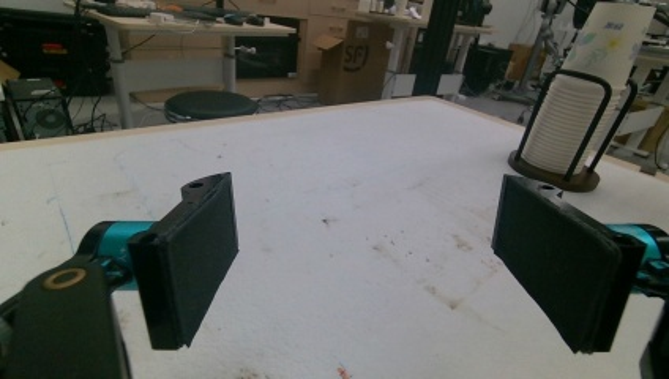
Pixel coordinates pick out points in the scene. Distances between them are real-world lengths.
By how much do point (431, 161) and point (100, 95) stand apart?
2.577 meters

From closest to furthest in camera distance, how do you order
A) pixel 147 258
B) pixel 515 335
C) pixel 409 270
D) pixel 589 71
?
pixel 147 258 < pixel 515 335 < pixel 409 270 < pixel 589 71

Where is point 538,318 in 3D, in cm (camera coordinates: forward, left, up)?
(22.6, -13.6, -8.6)

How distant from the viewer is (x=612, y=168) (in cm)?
50.9

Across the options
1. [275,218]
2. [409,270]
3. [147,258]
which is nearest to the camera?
[147,258]

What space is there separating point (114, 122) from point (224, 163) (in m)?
1.964

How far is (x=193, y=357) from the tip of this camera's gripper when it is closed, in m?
0.128

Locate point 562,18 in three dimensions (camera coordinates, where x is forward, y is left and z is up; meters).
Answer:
(3.884, -2.606, 1.959)

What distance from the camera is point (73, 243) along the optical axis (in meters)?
0.232

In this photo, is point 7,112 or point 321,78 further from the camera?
point 321,78

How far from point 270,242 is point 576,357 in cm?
21.0

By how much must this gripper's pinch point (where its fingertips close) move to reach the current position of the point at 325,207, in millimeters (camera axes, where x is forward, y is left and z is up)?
(199, 18, -9)

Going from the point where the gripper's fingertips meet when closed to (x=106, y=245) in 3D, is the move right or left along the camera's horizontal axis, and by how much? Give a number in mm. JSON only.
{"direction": "left", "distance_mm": 59}

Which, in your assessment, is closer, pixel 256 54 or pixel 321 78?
pixel 256 54

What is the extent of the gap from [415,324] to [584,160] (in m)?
0.351

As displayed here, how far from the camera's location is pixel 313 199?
323 millimetres

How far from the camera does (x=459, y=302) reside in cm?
23.0

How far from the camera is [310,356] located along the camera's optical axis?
18.3 centimetres

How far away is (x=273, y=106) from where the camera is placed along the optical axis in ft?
9.112

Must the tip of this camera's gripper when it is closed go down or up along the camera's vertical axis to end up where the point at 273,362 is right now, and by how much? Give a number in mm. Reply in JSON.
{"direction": "down", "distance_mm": 82}

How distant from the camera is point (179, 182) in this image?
1.046 ft

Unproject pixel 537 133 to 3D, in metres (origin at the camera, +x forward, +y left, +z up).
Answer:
(0.431, -0.256, 0.071)

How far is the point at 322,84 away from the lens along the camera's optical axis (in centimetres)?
295.4

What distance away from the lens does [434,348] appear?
0.646ft

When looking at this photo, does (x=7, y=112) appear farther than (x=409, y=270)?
Yes

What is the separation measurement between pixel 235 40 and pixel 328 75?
767 millimetres

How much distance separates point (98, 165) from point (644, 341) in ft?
1.505
